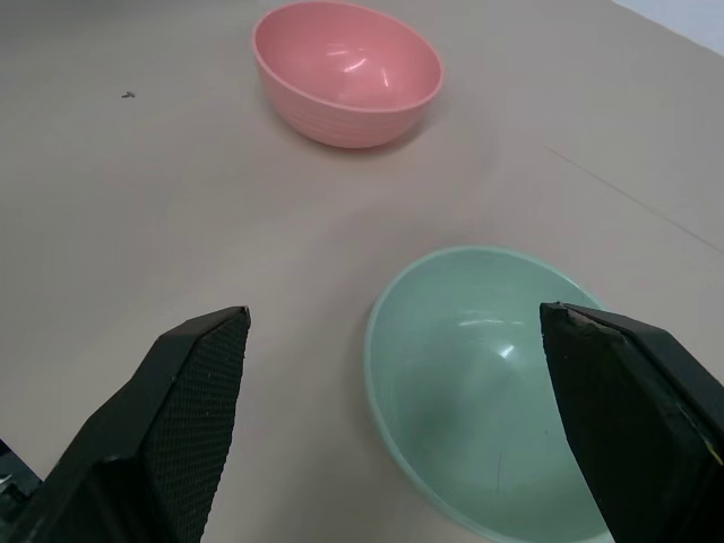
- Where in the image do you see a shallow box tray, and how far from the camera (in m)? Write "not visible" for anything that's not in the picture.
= not visible
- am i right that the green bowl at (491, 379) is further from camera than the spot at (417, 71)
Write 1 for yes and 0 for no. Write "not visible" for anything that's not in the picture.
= 0
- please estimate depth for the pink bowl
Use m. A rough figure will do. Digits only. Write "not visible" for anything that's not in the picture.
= 0.35
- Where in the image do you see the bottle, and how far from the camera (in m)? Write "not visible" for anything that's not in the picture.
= not visible
